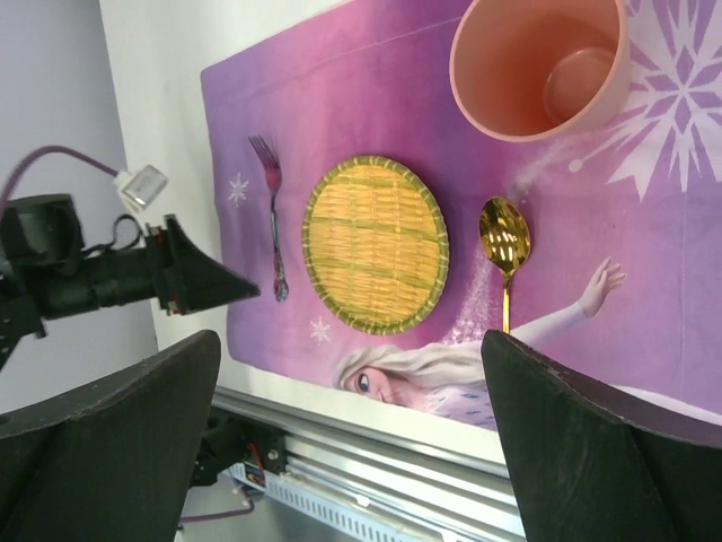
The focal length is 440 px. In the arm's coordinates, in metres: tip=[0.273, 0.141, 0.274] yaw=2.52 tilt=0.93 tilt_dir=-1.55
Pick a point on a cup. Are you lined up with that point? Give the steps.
Cup: at (539, 70)
Where the gripper would land if lowered straight down: (558, 257)
Error right in the picture: about -0.017 m
Error up in the picture: about 0.138 m
Picture right, in the arm's axes = (cos(yaw), sin(yaw)) = (cos(2.52), sin(2.52)) = (-0.813, 0.582)
Picture up, in the arm's axes = (-sin(yaw), cos(yaw)) = (-0.582, -0.813)
Move = error right * picture right + error up * picture up = -0.017 * (-0.813, 0.582) + 0.138 * (-0.582, -0.813) = (-0.066, -0.122) m
New position = tip + move = (0.273, 0.141) + (-0.066, -0.122) = (0.207, 0.019) m
Length of the move = sqrt((-0.066)^2 + (-0.122)^2) = 0.139 m
Lined up (within 0.02 m)? 0.139 >= 0.02, so no
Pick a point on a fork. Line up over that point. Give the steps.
Fork: at (269, 163)
Where the gripper would land if lowered straight down: (558, 257)
Error right in the picture: about -0.333 m
Error up in the picture: about 0.086 m
Picture right, in the arm's axes = (cos(yaw), sin(yaw)) = (cos(2.52), sin(2.52)) = (-0.813, 0.582)
Picture up, in the arm's axes = (-sin(yaw), cos(yaw)) = (-0.582, -0.813)
Move = error right * picture right + error up * picture up = -0.333 * (-0.813, 0.582) + 0.086 * (-0.582, -0.813) = (0.221, -0.264) m
New position = tip + move = (0.273, 0.141) + (0.221, -0.264) = (0.494, -0.123) m
Length of the move = sqrt(0.221^2 + (-0.264)^2) = 0.344 m
Lined up to begin with (within 0.02 m)? 0.344 >= 0.02, so no
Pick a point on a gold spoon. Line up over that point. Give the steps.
Gold spoon: at (502, 225)
Where the gripper would land if lowered straight down: (558, 257)
Error right in the picture: about -0.037 m
Error up in the picture: about 0.025 m
Picture right, in the arm's axes = (cos(yaw), sin(yaw)) = (cos(2.52), sin(2.52)) = (-0.813, 0.582)
Picture up, in the arm's axes = (-sin(yaw), cos(yaw)) = (-0.582, -0.813)
Move = error right * picture right + error up * picture up = -0.037 * (-0.813, 0.582) + 0.025 * (-0.582, -0.813) = (0.016, -0.042) m
New position = tip + move = (0.273, 0.141) + (0.016, -0.042) = (0.289, 0.099) m
Length of the move = sqrt(0.016^2 + (-0.042)^2) = 0.045 m
Lined up to begin with (within 0.02 m)? 0.045 >= 0.02, so no
